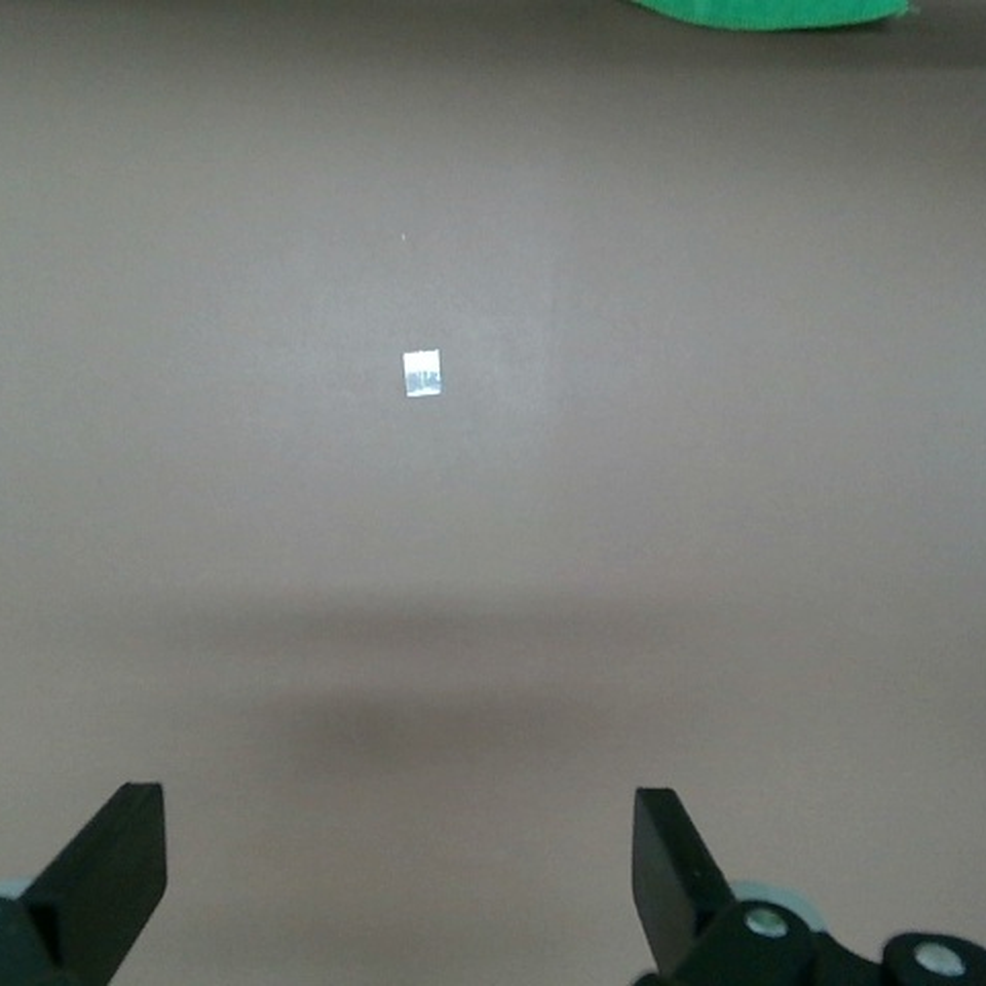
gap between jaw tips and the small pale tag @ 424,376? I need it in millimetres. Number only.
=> 414
